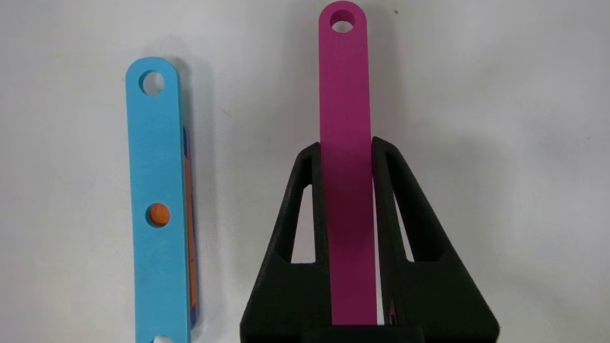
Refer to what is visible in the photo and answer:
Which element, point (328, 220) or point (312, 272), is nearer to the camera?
point (312, 272)

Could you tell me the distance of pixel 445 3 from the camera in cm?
14.2

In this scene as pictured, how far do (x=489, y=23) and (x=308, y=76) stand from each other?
0.08 meters

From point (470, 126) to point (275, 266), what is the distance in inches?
3.98

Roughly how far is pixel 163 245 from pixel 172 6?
3.79 inches

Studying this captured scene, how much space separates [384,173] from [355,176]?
14mm

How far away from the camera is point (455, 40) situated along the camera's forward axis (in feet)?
0.47

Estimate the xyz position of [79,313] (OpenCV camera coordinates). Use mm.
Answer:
(-93, 58, 150)

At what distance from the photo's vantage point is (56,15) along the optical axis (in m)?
0.15

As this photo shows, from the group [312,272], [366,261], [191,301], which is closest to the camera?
[312,272]

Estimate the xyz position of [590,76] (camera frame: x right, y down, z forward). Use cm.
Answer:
(11.6, -3.9, 13.9)

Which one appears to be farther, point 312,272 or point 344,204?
point 344,204

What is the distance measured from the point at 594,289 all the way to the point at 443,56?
0.11 metres

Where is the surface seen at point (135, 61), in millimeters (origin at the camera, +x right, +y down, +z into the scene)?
(-63, -41, 135)

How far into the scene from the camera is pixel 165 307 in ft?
0.45

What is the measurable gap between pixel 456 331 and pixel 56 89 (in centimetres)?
16.8

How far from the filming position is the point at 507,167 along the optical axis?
14.1 cm

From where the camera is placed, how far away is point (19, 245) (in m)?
0.15

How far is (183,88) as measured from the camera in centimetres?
14.7

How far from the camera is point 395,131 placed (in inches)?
5.63

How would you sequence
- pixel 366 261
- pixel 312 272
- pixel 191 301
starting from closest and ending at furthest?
pixel 312 272
pixel 366 261
pixel 191 301

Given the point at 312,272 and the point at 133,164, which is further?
the point at 133,164

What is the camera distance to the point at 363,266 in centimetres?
12.2
